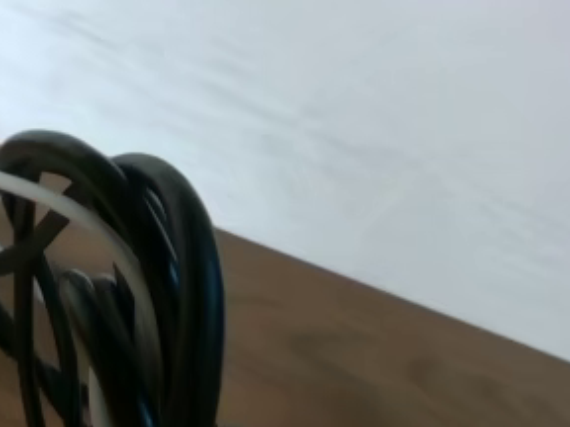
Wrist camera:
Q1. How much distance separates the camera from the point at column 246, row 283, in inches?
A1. That's 24.0in.

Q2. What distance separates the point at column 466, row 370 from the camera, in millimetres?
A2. Roughly 696mm.

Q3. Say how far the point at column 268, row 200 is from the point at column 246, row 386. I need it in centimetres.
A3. 17.4cm

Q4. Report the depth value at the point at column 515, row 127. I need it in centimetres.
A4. Around 56.8cm.

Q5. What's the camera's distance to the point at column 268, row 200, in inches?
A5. Somewhere near 24.0in.

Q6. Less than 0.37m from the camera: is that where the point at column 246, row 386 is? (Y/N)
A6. N

